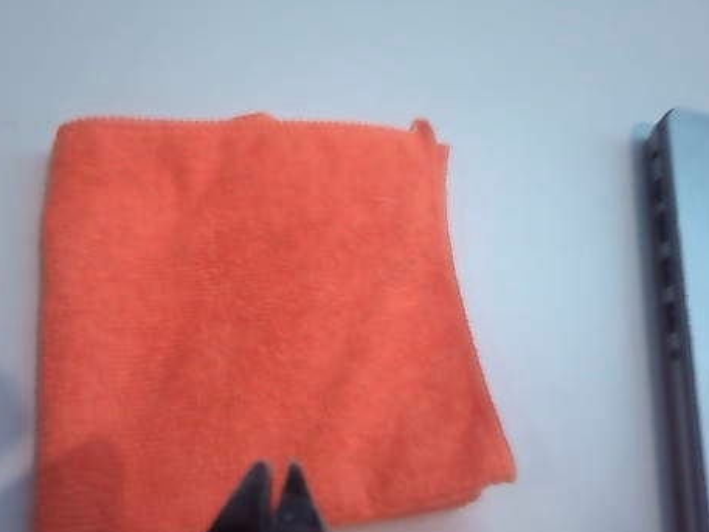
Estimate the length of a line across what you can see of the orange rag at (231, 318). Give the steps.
Real size ≈ 14.8 cm
Edges: (41, 343), (458, 289)
Size in the image = √((458 − 41)² + (343 − 289)²) = 420 px
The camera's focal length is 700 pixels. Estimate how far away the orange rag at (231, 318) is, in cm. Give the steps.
Depth = focal length × real size ÷ size in the image = 700 × 14.8 ÷ 420 = 24.7 cm
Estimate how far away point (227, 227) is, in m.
0.260
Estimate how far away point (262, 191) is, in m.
0.268
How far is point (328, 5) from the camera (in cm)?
35.4
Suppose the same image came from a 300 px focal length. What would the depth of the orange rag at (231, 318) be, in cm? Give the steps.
Depth = focal length × real size ÷ size in the image = 300 × 14.8 ÷ 420 = 10.6 cm
